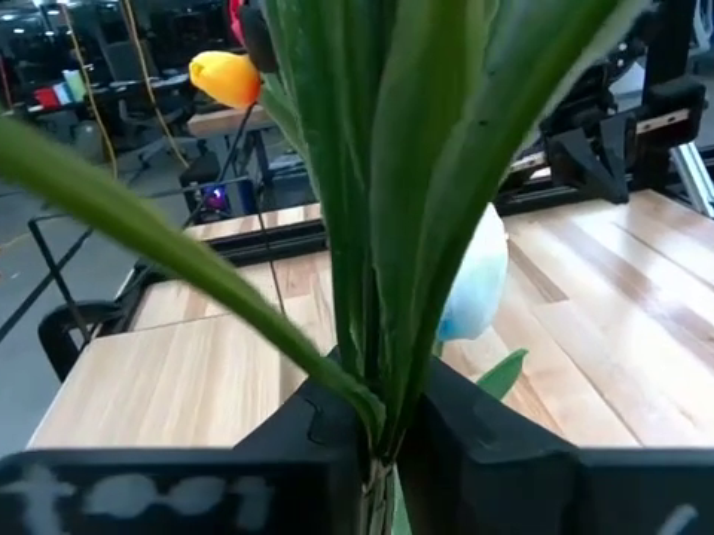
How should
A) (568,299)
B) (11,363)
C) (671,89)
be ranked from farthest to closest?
(11,363) > (568,299) > (671,89)

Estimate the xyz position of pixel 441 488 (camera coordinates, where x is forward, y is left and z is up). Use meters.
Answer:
(0.065, -0.011, -0.030)

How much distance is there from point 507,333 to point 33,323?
2.476 meters

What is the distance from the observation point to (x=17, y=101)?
3.761m

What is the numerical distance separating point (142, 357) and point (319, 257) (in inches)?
11.19

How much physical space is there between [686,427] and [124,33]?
4442mm

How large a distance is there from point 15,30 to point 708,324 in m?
4.842

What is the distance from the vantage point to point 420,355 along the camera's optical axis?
8.5cm

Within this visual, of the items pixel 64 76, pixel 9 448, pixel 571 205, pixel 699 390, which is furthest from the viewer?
pixel 64 76

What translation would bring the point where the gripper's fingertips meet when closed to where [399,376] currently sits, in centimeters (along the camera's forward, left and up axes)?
(-2.8, -0.2, 0.2)

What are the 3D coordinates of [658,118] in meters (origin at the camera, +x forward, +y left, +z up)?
(0.449, -0.274, 0.136)

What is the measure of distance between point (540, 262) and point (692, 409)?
23.7cm

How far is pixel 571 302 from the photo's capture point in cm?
49.5

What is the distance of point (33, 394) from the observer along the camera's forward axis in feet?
5.810

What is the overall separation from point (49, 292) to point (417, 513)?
9.758ft

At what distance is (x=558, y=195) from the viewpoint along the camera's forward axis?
0.691m

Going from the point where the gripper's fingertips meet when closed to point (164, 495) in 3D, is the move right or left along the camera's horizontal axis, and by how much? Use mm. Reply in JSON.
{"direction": "left", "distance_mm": 19}

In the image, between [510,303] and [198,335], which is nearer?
[198,335]

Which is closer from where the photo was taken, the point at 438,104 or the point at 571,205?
the point at 438,104

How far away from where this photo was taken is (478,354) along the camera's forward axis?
0.446 meters

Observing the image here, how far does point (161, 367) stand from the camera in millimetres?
418

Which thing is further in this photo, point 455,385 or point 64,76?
point 64,76

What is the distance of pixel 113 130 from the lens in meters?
4.009

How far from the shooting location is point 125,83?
374.8 centimetres

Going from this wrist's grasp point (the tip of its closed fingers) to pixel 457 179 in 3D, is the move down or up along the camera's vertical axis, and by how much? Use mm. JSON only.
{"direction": "up", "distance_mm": 34}

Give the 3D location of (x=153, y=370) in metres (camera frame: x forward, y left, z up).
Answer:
(0.415, 0.179, -0.091)

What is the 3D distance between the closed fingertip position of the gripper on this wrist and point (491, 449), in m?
0.053
